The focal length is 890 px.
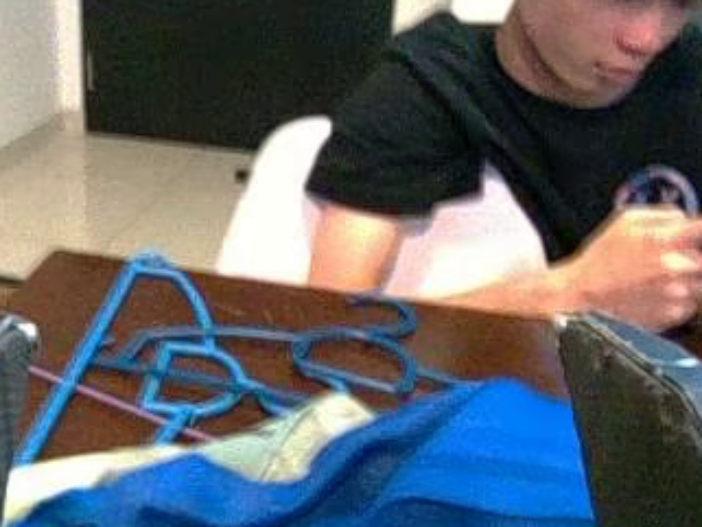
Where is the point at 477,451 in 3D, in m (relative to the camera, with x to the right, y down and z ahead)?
(0.037, 0.055, 0.274)

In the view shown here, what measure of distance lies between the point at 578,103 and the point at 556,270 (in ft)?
0.668

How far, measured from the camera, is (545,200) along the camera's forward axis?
33.54 inches

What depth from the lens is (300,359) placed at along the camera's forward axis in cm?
59.9

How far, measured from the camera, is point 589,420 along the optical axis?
0.356ft

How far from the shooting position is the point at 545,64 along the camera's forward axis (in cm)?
80.4

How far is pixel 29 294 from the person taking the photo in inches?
25.30

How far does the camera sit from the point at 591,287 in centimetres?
67.5

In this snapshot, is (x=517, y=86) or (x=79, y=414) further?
(x=517, y=86)

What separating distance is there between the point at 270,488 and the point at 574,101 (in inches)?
24.45

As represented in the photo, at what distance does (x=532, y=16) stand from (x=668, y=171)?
20.9cm

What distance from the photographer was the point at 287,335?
0.624m

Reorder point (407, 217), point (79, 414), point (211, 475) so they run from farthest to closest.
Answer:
point (407, 217) > point (79, 414) > point (211, 475)

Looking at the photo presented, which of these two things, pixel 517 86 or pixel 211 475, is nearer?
pixel 211 475

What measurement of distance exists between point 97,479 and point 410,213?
54.7 centimetres

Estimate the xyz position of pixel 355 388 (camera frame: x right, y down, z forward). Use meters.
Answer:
(0.001, 0.079, 0.579)

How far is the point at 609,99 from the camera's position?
2.739 feet

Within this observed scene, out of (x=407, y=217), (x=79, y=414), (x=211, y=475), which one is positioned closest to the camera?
(x=211, y=475)

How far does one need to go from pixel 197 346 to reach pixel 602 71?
1.378ft

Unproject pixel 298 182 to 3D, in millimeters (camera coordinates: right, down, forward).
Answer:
(-51, -77, 850)

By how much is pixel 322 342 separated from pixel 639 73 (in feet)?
1.382

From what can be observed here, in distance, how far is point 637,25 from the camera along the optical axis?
2.401 ft
